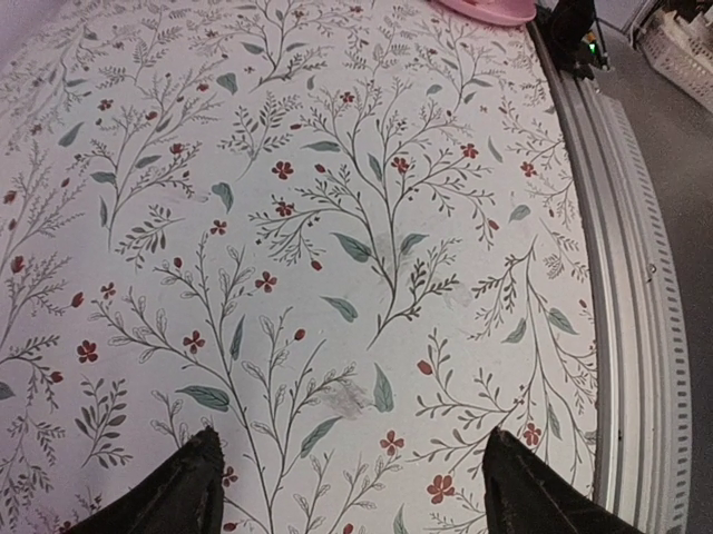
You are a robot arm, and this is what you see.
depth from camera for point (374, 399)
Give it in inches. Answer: around 9.0in
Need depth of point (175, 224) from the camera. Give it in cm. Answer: around 25.5cm
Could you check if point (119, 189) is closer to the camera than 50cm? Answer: yes
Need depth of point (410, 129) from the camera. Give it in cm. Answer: around 32.4cm
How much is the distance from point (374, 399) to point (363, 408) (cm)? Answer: around 0.9cm
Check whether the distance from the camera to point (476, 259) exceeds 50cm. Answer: no
